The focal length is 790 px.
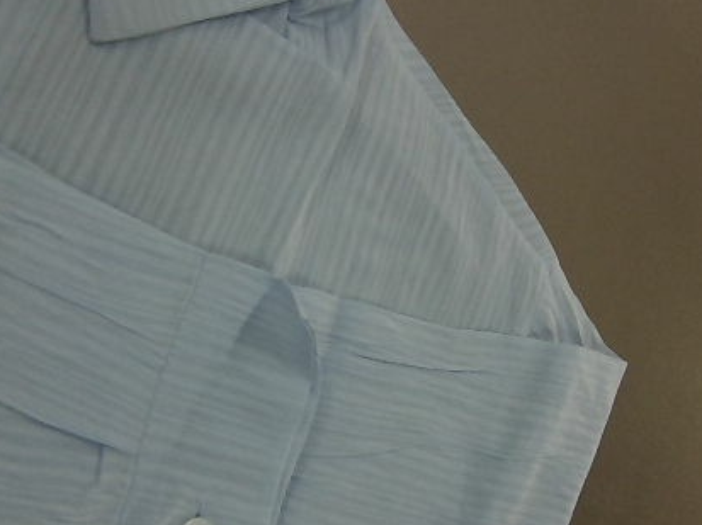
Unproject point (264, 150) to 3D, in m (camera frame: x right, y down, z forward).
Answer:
(-0.031, -0.040, 0.287)

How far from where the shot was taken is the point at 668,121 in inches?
16.41

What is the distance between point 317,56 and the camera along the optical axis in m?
0.30

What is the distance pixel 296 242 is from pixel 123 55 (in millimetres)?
86

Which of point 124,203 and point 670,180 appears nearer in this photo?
point 124,203

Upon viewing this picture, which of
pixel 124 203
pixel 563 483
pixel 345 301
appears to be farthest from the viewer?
pixel 563 483

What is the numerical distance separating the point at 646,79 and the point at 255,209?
237 mm

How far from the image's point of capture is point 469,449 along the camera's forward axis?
1.074 ft

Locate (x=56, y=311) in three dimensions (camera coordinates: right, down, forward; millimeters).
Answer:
(-90, 15, 244)

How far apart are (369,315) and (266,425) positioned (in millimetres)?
59

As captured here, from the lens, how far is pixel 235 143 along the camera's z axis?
0.924 feet

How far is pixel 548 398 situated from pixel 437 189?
104mm

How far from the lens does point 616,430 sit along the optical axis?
1.260 feet

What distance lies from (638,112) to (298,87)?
0.656 ft

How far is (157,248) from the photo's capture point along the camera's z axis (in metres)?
0.26

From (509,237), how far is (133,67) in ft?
0.56

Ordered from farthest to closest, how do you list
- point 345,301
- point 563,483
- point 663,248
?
1. point 663,248
2. point 563,483
3. point 345,301

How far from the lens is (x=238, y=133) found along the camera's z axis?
0.926 feet

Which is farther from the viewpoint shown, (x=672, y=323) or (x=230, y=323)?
(x=672, y=323)

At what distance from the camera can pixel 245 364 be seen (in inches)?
10.88

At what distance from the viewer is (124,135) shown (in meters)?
0.26

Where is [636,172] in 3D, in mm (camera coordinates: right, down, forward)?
(145, -46, 400)
